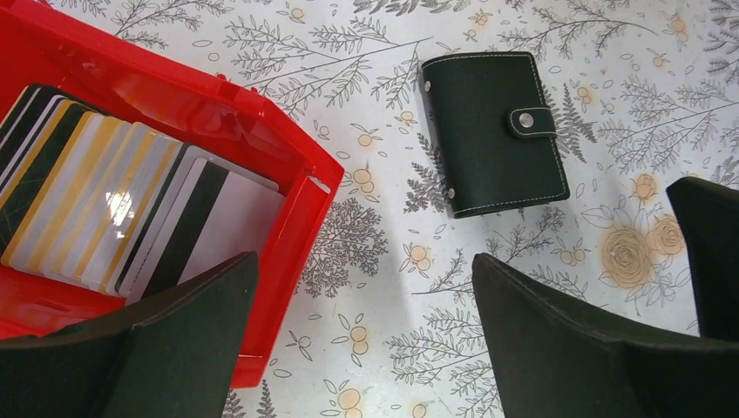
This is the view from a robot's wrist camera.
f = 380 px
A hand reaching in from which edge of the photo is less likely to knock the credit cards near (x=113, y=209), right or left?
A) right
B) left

A) right

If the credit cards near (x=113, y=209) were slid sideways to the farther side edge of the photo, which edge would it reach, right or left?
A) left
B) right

B) right

